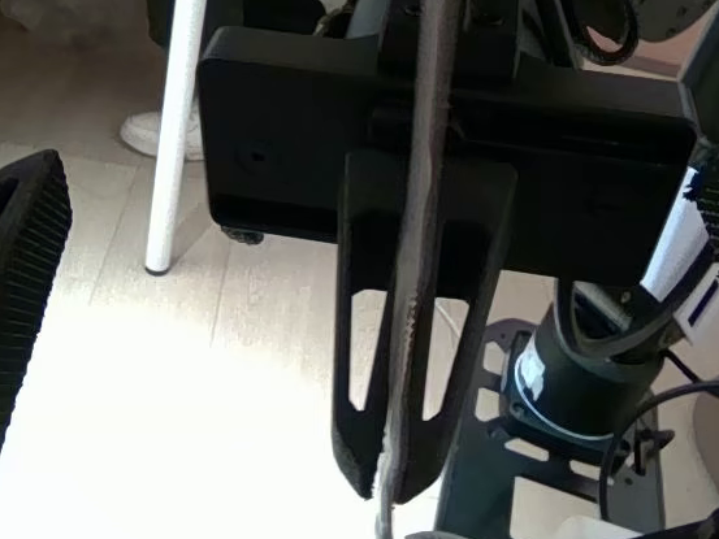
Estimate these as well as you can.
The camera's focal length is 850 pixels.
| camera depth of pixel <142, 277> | 1402 millimetres |
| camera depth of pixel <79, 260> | 1390 millimetres |
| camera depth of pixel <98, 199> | 1509 millimetres |
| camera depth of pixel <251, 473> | 1207 millimetres |
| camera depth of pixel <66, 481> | 1116 millimetres |
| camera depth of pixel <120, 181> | 1558 millimetres |
